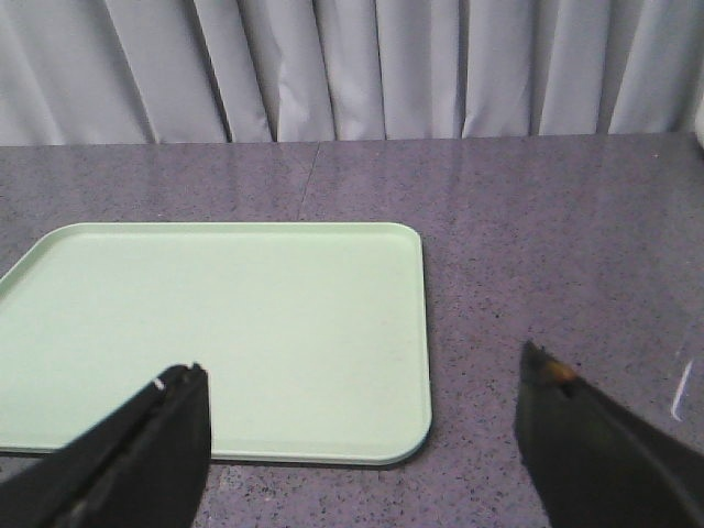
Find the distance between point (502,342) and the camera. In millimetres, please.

411 mm

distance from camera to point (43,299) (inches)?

19 in

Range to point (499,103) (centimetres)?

70 cm

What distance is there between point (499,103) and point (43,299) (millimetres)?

560 mm

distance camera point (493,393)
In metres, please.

0.37 m

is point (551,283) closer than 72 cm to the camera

Yes

